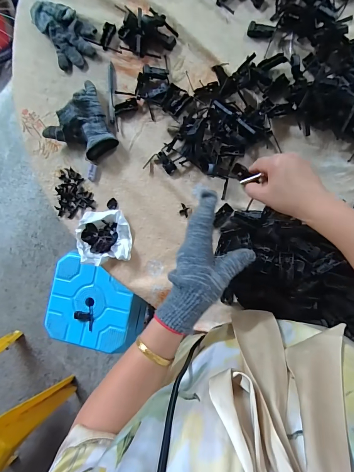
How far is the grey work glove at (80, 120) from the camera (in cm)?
54.9
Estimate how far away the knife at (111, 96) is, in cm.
55.3
